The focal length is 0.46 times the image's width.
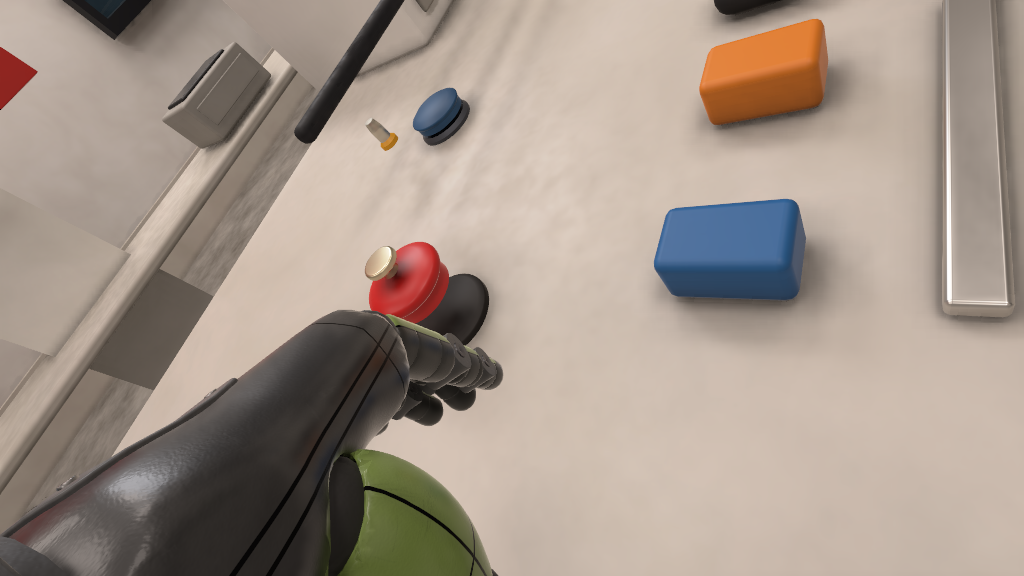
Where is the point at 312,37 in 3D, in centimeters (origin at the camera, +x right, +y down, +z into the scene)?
(-54.1, -67.9, 131.4)

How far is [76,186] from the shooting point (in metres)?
3.482

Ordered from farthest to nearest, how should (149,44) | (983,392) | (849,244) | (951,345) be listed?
(149,44), (849,244), (951,345), (983,392)

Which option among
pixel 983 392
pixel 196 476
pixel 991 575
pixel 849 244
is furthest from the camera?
pixel 849 244

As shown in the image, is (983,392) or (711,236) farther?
(711,236)

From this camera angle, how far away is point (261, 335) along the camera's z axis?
91.1 cm

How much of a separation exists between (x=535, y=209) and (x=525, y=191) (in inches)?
1.83

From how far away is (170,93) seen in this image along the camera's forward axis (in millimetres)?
3909

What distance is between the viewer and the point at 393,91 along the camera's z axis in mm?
1182

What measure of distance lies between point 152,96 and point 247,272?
380.3 centimetres

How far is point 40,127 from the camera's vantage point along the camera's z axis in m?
3.332

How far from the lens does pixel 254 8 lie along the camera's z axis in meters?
1.290

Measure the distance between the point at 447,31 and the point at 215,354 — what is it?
35.66 inches

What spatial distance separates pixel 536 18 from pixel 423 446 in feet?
2.709

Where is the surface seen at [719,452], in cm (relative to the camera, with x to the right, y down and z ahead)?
(16.2, 12.8, 37.7)

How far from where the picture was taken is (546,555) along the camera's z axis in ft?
1.347

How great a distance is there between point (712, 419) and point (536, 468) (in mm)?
166

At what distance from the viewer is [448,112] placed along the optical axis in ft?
2.851

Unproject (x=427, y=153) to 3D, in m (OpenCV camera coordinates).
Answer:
(-0.159, -0.254, 0.913)

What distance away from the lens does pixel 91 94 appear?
11.595 ft

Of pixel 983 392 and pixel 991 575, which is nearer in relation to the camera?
pixel 991 575

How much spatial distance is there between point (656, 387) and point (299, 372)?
38.0 cm

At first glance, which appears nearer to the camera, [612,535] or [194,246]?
[612,535]
